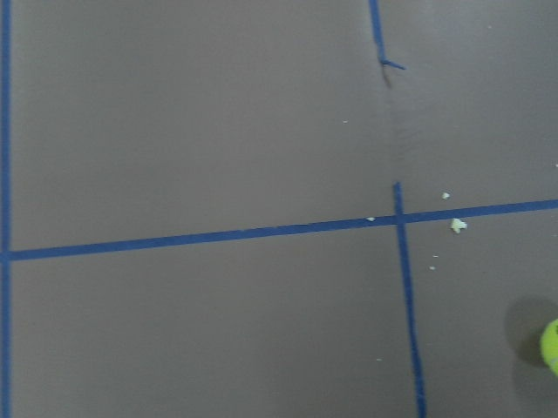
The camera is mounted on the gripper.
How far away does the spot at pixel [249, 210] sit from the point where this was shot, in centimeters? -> 42.2 centimeters.
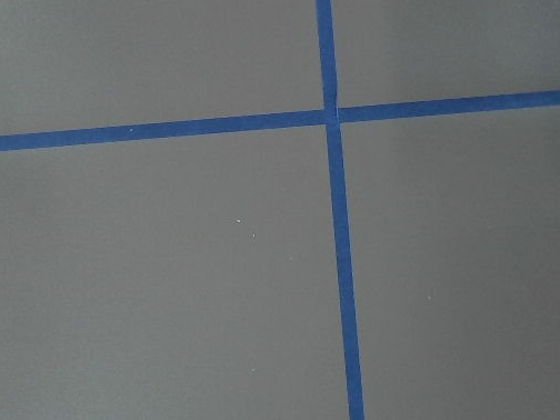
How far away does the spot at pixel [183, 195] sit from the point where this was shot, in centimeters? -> 34.1 centimeters.
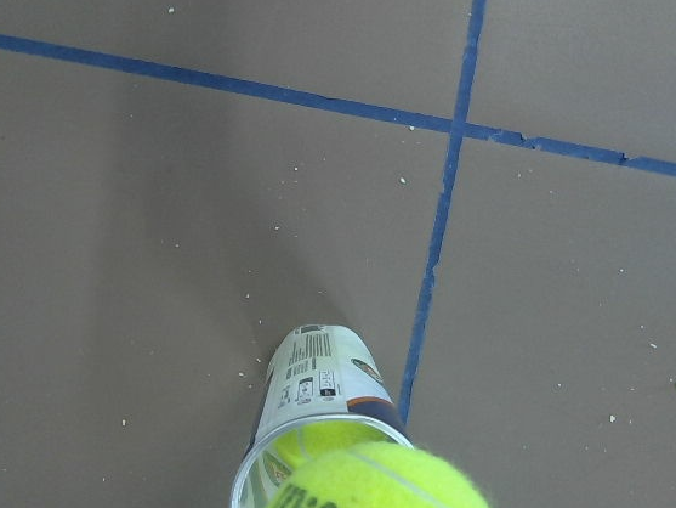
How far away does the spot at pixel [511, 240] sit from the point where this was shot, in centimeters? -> 41.8 centimeters.
